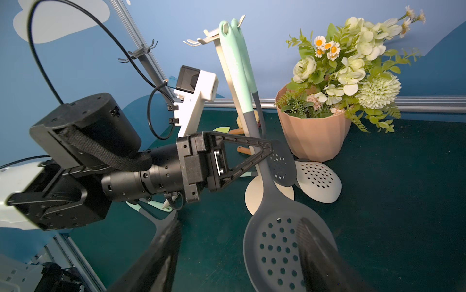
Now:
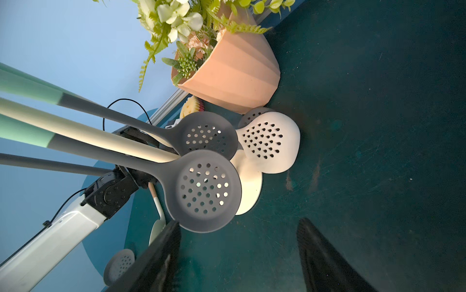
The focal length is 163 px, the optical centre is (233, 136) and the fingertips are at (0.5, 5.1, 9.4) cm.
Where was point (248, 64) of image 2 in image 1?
[335, 136]
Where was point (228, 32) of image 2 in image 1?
[343, 114]
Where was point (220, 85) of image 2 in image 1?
[309, 134]
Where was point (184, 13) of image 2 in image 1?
[337, 95]
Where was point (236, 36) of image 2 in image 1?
[344, 119]
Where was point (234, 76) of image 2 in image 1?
[322, 136]
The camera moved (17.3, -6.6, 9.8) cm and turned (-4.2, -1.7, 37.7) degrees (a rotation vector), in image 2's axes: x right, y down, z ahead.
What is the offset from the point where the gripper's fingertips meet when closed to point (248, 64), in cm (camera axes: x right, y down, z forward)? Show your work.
In image 1: (335, 136)
Lens distortion: small
Without the rotation = (335, 136) rotated by (4.2, 1.7, -37.7) degrees = (317, 58)
Disparity in x = 317 − 248 = 69 px
Pixels from centre = 317 − 233 = 84 px
Depth = (focal length × move right − pixels from centre × move ahead) ÷ disparity = (163 × 17.3 − 84 × 9.8) ÷ 69 = (2819.9 − 823.2) ÷ 69 = 1996.7 ÷ 69 = 28.9 cm
Right of the camera ≈ 2.8 cm
Down from the camera ≈ -11.9 cm
From the fingertips = (right, down, depth) − fingertips = (2.8, -11.9, 28.9) − (0.5, 5.1, 9.4) = (2.3, -17.0, 19.5) cm
Is that point where the fingertips would close? no
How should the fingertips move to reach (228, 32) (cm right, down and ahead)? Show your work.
In image 1: (343, 114)
Lens distortion: small
Without the rotation = (343, 114) rotated by (4.2, 1.7, -37.7) degrees = (311, 34)
Disparity in x = 311 − 228 = 83 px
Pixels from centre = 311 − 233 = 78 px
Depth = (focal length × move right − pixels from centre × move ahead) ÷ disparity = (163 × 17.3 − 78 × 9.8) ÷ 83 = (2819.9 − 764.4) ÷ 83 = 2055.5 ÷ 83 = 24.8 cm
Right of the camera ≈ -0.8 cm
Down from the camera ≈ -14.7 cm
From the fingertips = (right, down, depth) − fingertips = (-0.8, -14.7, 24.8) − (0.5, 5.1, 9.4) = (-1.3, -19.8, 15.4) cm
Is that point where the fingertips would close? no
